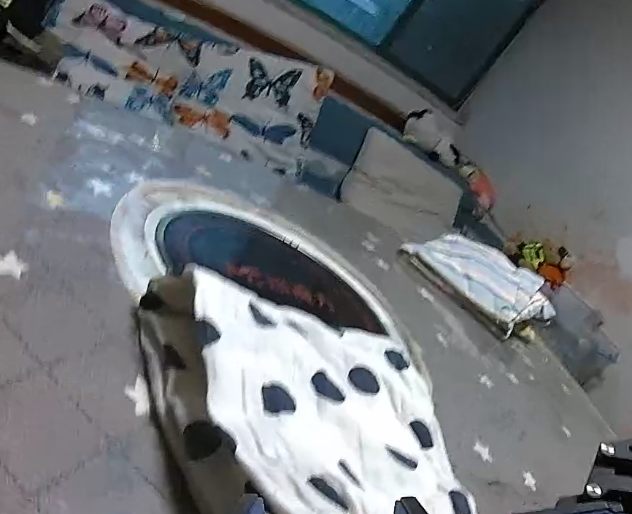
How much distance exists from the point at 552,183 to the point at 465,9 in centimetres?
129.3

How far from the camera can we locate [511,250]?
246.4cm

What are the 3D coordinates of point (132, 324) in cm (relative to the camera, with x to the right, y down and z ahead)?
(-10.8, 3.7, 30.8)

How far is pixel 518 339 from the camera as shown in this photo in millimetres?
816

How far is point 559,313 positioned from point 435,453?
1.953 meters

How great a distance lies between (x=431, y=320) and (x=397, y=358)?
277mm

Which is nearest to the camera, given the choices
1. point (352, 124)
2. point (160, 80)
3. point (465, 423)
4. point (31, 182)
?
point (31, 182)

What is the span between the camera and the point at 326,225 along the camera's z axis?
2.324ft

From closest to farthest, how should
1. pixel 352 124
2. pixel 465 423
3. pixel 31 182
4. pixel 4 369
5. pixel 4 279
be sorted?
pixel 4 369 → pixel 4 279 → pixel 31 182 → pixel 465 423 → pixel 352 124

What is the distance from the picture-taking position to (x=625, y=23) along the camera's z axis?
8.344 feet

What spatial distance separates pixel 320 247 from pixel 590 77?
270.7 cm

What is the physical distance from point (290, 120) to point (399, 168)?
22.86 inches

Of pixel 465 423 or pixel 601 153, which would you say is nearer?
pixel 465 423

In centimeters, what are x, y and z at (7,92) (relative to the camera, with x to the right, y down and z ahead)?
(-33.5, -20.0, 51.8)

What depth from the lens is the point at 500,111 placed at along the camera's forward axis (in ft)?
10.252

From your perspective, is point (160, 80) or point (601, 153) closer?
point (160, 80)

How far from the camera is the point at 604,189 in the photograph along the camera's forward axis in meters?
2.350

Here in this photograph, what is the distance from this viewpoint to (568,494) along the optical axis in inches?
17.86

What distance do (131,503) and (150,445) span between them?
0.124 ft

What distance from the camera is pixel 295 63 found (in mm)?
2114

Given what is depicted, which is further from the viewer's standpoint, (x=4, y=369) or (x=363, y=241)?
(x=363, y=241)

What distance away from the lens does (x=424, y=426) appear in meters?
0.319

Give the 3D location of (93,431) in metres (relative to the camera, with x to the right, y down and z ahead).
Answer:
(-0.102, 0.075, 0.223)
